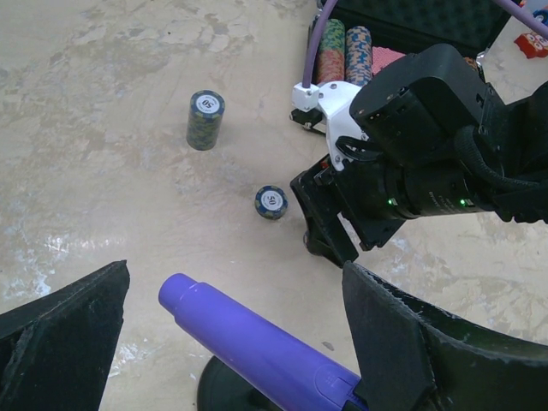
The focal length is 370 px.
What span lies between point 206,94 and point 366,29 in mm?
306

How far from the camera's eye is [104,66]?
477 millimetres

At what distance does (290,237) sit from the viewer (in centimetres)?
44.5

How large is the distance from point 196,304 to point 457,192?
0.612 ft

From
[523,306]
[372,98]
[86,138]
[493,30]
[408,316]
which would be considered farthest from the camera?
[493,30]

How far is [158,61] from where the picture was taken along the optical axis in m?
0.505

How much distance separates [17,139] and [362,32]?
49.7 centimetres

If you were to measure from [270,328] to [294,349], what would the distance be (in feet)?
0.065

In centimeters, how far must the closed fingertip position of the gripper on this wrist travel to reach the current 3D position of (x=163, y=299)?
10.0

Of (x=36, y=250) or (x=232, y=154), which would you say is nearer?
(x=36, y=250)

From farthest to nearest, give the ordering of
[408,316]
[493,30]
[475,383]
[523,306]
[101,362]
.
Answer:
[493,30] → [523,306] → [101,362] → [408,316] → [475,383]

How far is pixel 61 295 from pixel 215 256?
1.024 feet

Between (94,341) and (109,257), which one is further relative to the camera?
(109,257)

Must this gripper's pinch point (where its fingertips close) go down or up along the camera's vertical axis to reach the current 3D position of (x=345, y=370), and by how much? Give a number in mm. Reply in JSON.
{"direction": "down", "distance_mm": 47}

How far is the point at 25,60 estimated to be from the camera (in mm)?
450

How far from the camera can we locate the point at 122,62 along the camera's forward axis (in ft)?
1.601

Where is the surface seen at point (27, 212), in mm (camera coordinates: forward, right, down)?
(375, -262, 8)

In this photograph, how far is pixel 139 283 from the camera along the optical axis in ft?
1.235

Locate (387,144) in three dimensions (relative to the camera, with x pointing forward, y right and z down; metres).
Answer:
(0.249, 0.075, -0.041)

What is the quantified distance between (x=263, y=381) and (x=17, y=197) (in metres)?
0.353

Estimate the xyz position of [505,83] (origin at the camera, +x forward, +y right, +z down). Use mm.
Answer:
(689, 421, -222)

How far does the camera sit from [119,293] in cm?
13.2

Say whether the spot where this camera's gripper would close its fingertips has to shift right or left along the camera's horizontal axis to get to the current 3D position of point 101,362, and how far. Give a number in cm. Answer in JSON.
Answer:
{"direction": "left", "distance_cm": 4.0}

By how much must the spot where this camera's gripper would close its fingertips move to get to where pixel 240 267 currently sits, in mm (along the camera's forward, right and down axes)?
(265, -23, 44)

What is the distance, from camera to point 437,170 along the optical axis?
26.1 cm

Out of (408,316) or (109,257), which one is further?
(109,257)

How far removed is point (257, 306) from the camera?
399mm
